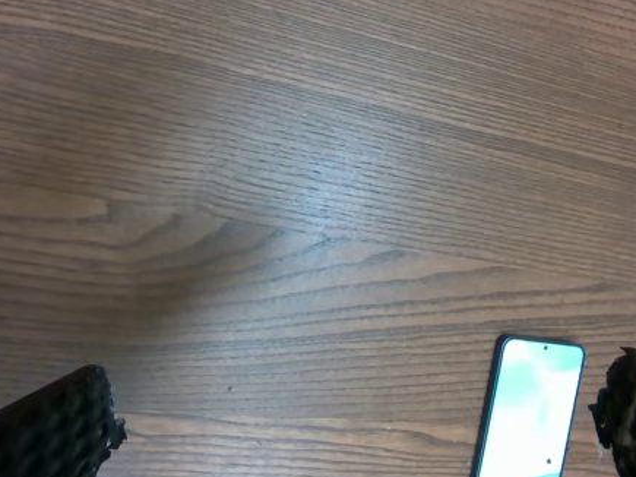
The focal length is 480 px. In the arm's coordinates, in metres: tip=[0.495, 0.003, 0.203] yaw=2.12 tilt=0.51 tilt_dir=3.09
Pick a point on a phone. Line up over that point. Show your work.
Phone: at (537, 369)
Going straight down, the gripper lands at: (240, 266)
Error right in the picture ~ 0.217 m
Error up in the picture ~ -0.081 m
Picture right, in the arm's axes = (cos(yaw), sin(yaw)) = (cos(2.12), sin(2.12)) = (-0.522, 0.853)
Picture up, in the arm's axes = (-sin(yaw), cos(yaw)) = (-0.853, -0.522)
Move = error right * picture right + error up * picture up = 0.217 * (-0.522, 0.853) + (-0.081) * (-0.853, -0.522) = (-0.044, 0.227) m
Goal = tip + move = (0.495, 0.003) + (-0.044, 0.227) = (0.451, 0.230) m
Length of the move = sqrt((-0.044)**2 + 0.227**2) = 0.231 m
Lined up already (within 0.02 m)? 0.231 >= 0.02, so no
